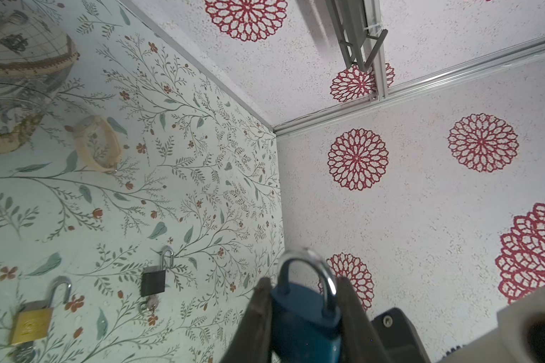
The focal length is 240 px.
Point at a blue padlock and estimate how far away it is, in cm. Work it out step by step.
Location: (306, 314)
Edge pixels: (272, 309), (338, 308)
Size in the image = √((338 − 272)² + (309 − 308)²) = 66 px
True size ≈ 2.1 cm
Depth = focal length × true size ÷ size in the image = 240 × 2.1 ÷ 66 = 7.6 cm
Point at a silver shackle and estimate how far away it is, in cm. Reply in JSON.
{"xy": [306, 255], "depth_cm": 9.3}
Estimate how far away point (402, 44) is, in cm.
63.9
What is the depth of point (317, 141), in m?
0.90
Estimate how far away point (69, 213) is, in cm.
28.0
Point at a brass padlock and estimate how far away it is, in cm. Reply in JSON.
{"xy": [32, 321], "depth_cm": 22.8}
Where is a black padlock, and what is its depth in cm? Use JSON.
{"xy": [153, 286], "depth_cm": 34.3}
